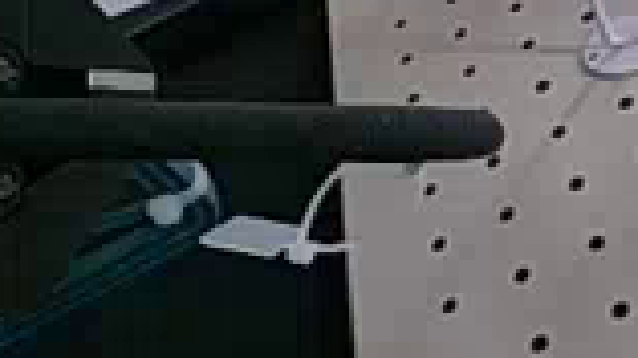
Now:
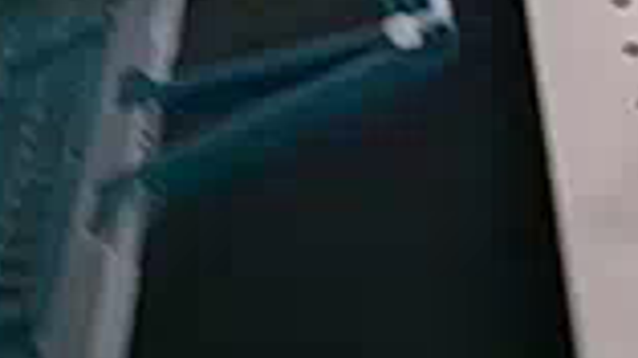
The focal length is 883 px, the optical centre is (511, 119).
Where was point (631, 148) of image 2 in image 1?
[423, 290]
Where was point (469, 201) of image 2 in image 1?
[282, 344]
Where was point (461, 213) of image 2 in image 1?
[274, 357]
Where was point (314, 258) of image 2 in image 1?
out of view
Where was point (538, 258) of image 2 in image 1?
out of view
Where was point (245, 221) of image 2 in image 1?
out of view
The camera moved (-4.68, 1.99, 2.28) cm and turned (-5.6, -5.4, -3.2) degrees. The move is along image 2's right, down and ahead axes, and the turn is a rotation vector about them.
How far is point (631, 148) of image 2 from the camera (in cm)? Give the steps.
In image 1: (423, 290)
Lens distortion: small
Corrected for the turn = (423, 290) rotated by (5.6, 5.4, 3.2) degrees = (500, 198)
Parallax in x = 500 - 631 = -131 px
Pixels from centre = 500 - 511 = -11 px
Depth = (focal length × move right - pixels from centre × move ahead) / parallax = (883 × (-4.68) - (-11) × 2.28) / (-131) = (-4132.44 - (-25.08)) / (-131) = -4107.36 / (-131) = 31.4 cm
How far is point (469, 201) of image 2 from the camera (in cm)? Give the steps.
In image 1: (282, 344)
Lens distortion: small
Corrected for the turn = (282, 344) rotated by (5.6, 5.4, 3.2) degrees = (363, 240)
Parallax in x = 363 - 469 = -106 px
Pixels from centre = 363 - 511 = -148 px
Depth = (focal length × move right - pixels from centre × move ahead) / parallax = (883 × (-4.68) - (-148) × 2.28) / (-106) = (-4132.44 - (-337.44)) / (-106) = -3795 / (-106) = 35.8 cm
